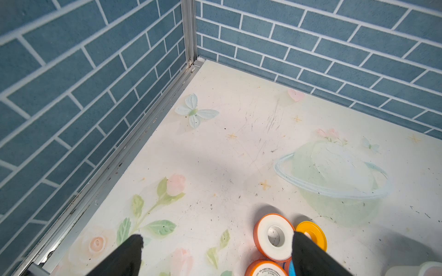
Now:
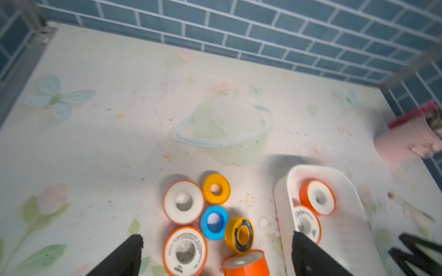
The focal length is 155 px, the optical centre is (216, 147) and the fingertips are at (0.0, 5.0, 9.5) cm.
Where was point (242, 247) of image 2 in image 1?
out of view
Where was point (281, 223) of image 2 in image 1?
out of view
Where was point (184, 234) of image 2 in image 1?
[271, 270]
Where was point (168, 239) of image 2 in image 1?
[254, 266]
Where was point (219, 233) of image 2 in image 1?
out of view
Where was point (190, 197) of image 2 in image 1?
[280, 234]
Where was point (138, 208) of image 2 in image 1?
[231, 222]
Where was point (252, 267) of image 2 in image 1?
out of view
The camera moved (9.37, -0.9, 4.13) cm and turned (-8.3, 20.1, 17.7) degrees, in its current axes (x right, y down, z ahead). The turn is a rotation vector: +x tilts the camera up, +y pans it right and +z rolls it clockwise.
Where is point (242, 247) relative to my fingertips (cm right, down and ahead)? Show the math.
Same point in image 1: out of view, so can't triangulate
Depth by eye ≈ 26.3 cm
Right of the camera ≈ 4.4 cm
Down from the camera ≈ 15.9 cm
From the fingertips = (right, down, depth) - fingertips = (4.4, 15.9, 26.3) - (0.0, 5.0, 9.5) = (4.4, 10.9, 16.8) cm
Between the fingers? no
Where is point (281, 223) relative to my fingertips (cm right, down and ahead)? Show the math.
Same point in image 1: out of view, so can't triangulate
Depth by eye ≈ 30.1 cm
Right of the camera ≈ 12.7 cm
Down from the camera ≈ 13.9 cm
From the fingertips = (right, down, depth) - fingertips = (12.7, 13.9, 30.1) - (0.0, 5.0, 9.5) = (12.7, 8.9, 20.6) cm
Between the fingers? no
